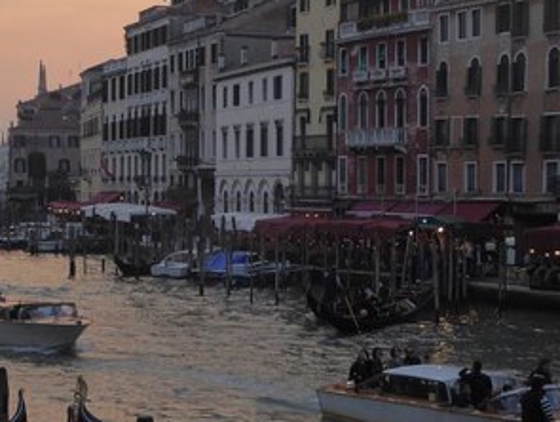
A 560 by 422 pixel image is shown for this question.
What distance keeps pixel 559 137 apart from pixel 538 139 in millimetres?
1025

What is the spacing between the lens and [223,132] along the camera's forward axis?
2586 inches

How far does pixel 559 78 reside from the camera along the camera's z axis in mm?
44092

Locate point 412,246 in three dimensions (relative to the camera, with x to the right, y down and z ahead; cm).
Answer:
(435, 116, 4533)

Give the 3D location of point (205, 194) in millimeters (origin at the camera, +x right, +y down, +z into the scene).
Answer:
(-3765, -822, 69418)

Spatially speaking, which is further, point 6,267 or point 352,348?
point 6,267

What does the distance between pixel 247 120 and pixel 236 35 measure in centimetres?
522

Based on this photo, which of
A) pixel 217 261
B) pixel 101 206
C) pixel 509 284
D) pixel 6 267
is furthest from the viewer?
pixel 101 206

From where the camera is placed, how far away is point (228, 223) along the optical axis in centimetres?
6143

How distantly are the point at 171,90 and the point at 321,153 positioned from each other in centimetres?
1911

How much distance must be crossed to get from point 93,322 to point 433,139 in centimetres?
1748

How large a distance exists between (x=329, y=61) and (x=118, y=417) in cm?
3504

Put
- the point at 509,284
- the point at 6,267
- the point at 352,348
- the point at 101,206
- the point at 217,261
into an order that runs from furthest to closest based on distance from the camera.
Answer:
1. the point at 101,206
2. the point at 6,267
3. the point at 217,261
4. the point at 509,284
5. the point at 352,348

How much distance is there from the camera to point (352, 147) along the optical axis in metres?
54.1

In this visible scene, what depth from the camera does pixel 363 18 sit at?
2128 inches

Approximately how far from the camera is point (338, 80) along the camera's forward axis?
182 ft

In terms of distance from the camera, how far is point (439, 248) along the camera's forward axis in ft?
148

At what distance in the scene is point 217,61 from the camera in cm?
6664

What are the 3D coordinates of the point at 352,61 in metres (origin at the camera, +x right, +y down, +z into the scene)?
(2.83, -5.88, 54.27)

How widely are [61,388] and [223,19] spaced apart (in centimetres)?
4392

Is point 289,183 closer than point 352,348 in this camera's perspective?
No

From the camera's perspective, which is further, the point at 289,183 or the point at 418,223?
the point at 289,183

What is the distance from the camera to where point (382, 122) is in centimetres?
5310
